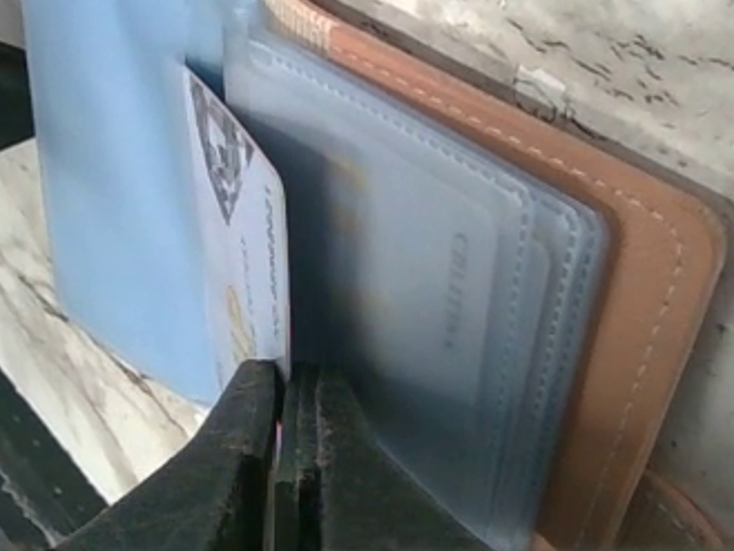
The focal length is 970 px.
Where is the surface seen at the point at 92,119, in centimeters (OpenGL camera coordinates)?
(-5.3, 3.0, -18.4)

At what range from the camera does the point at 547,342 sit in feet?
0.405

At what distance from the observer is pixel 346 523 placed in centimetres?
8.4

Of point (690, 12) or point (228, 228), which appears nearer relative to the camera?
point (690, 12)

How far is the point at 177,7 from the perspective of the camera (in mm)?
156

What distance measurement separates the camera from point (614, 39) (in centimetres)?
10.5

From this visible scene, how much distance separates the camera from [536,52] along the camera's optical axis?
114 millimetres

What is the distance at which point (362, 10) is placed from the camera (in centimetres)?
13.2

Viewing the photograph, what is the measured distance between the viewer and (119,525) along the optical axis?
0.274ft

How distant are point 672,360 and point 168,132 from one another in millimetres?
98

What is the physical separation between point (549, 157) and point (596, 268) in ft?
0.047

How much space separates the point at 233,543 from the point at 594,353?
5.8 centimetres

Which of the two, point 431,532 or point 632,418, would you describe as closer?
point 431,532

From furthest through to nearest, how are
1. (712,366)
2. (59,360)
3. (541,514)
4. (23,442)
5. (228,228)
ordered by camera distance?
(23,442), (59,360), (228,228), (541,514), (712,366)

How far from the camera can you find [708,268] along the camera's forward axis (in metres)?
0.104

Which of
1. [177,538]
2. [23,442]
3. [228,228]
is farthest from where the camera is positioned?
[23,442]

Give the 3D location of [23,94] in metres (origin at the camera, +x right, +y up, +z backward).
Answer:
(-0.071, 0.037, -0.197)

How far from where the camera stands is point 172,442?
0.248 meters

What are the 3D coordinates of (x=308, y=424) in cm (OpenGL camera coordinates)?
(-0.7, -1.7, -11.3)

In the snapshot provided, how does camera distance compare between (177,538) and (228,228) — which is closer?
(177,538)

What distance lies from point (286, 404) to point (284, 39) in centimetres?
5.5

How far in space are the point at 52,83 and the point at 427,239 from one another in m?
0.097

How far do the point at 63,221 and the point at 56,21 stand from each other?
46mm
